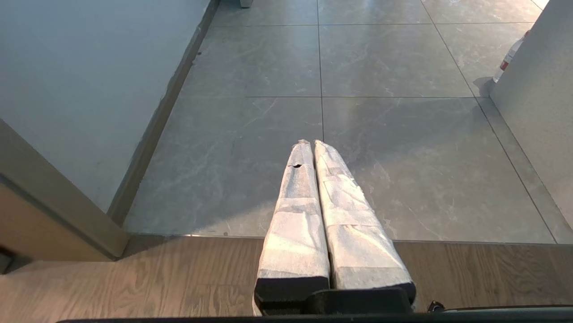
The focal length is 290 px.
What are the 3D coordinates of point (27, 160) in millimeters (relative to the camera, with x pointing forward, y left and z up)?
(529, 465, 12)

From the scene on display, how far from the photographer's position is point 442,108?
43.90 inches

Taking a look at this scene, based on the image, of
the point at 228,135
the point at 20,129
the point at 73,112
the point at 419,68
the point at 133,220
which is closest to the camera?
the point at 20,129

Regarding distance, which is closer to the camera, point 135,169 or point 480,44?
point 135,169

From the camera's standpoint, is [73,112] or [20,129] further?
[73,112]

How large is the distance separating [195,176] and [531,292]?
37.61 inches

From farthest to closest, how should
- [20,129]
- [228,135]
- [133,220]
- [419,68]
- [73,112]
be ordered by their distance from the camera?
[419,68] → [228,135] → [133,220] → [73,112] → [20,129]

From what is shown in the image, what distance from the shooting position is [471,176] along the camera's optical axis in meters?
0.92

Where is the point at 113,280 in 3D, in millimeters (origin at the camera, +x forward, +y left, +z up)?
(749, 441, -291)

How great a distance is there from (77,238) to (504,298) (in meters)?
1.01

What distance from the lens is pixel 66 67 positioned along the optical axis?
65.2 centimetres

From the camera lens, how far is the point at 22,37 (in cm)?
54.9

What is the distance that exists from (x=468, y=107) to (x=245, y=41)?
1.06 m

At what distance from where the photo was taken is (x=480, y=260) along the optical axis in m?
0.75

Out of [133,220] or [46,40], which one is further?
[133,220]

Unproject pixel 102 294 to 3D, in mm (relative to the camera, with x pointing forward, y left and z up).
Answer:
(728, 454, -318)

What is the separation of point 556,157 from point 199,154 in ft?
3.58

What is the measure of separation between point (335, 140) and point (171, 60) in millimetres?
735

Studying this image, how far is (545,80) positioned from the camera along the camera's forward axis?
0.88 m

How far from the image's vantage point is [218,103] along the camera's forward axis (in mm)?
1185

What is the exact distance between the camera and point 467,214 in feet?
2.74

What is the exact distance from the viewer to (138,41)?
0.94 metres

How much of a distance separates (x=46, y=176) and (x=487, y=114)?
1341 millimetres
